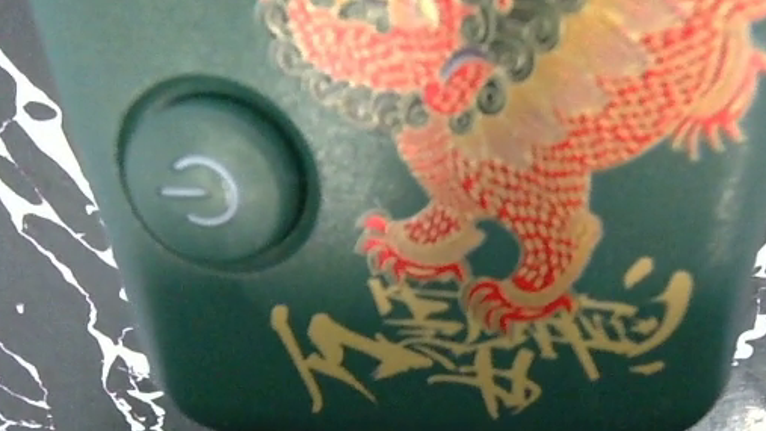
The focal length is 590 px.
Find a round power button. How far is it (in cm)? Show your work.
Location: (213, 179)
Endpoints: (187, 98), (241, 260)
Size in pixels = sqrt((241 - 187)**2 + (260 - 98)**2) = 171 px
Actual size ~ 1.2 cm
Distance = focal length * actual size / size in pixels = 590 * 1.2 / 171 = 4.1 cm
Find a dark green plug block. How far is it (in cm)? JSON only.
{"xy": [431, 174], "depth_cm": 4.4}
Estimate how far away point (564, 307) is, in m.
0.049
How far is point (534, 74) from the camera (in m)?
0.040
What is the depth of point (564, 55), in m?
0.040
